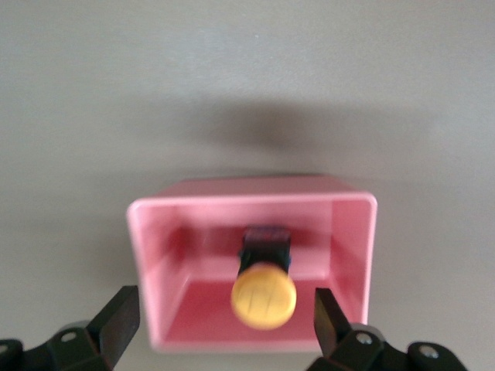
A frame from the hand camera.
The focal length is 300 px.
Are my finger tips less than 1.1 centimeters off from the yellow button @ (264, 295)? Write 1 for yes and 0 for no. 0
Are my finger tips less than 20 centimeters off from the pink box @ (186, 228)? Write 1 for yes and 0 for no. 1
